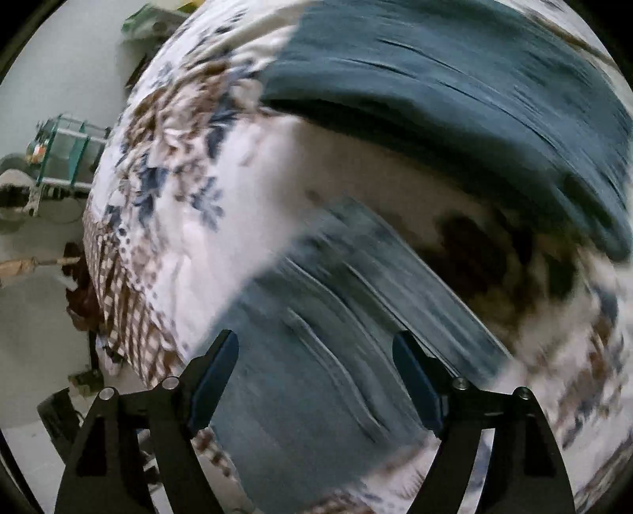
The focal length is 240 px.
Operator: Depth-wise, which is further back, the point at (156, 251) or the pants @ (317, 356)?
Robot: The point at (156, 251).
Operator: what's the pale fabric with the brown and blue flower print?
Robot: A floral bedspread or sheet
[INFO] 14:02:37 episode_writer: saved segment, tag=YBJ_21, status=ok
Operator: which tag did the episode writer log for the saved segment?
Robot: YBJ_21
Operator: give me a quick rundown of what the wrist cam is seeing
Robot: Two pieces of folded blue denim are lying on a bed-like surface with a floral cover, one near the gripper and one at the upper right. The black gripper fingers come in from the bottom edge. Off to the left is a pale floor with some clutter, including a green rack-like item.
Operator: What distance separates the point at (454, 428) from the camera?
Robot: 4.7cm.
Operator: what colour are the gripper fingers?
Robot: Black, with dark blue-grey tips
